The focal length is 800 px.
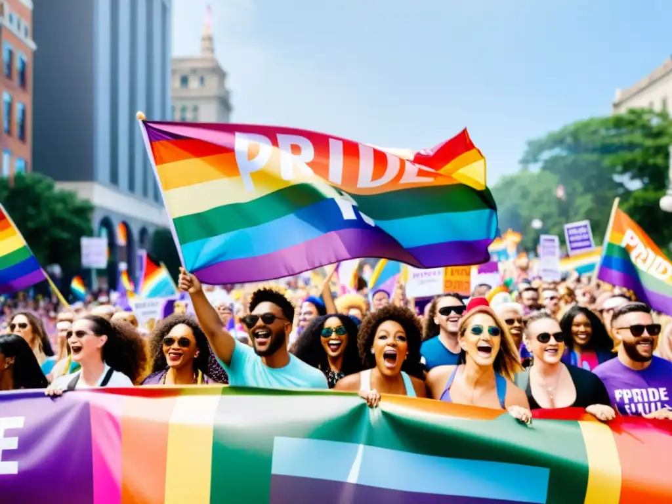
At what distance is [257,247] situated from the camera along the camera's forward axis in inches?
183

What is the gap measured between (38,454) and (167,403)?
28.3 inches

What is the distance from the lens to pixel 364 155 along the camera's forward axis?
5.10m

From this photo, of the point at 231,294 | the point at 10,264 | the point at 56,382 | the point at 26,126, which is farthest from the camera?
the point at 26,126

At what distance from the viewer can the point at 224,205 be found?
465 centimetres

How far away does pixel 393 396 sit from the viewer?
4094 mm

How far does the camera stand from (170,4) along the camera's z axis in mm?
79125

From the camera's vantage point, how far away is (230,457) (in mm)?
4008

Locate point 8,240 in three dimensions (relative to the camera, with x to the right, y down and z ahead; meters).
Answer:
(-2.80, -0.10, 6.83)

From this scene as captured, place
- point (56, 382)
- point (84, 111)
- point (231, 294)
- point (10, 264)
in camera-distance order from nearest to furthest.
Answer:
1. point (56, 382)
2. point (10, 264)
3. point (231, 294)
4. point (84, 111)

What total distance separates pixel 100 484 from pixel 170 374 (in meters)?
0.90

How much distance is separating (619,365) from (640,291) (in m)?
3.68

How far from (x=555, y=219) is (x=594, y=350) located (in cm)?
5397

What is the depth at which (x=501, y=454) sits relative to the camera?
3.98m

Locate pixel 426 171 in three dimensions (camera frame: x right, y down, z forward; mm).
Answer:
(595, -530, 5273)

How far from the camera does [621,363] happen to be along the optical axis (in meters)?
4.75

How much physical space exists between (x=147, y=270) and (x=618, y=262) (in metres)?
6.72

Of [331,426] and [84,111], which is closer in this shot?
[331,426]

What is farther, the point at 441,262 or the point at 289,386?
the point at 441,262

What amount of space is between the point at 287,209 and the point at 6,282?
3264mm

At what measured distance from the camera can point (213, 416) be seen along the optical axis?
4121 millimetres

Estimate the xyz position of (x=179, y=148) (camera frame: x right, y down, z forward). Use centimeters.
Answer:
(-91, -60, 466)

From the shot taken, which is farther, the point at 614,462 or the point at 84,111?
the point at 84,111
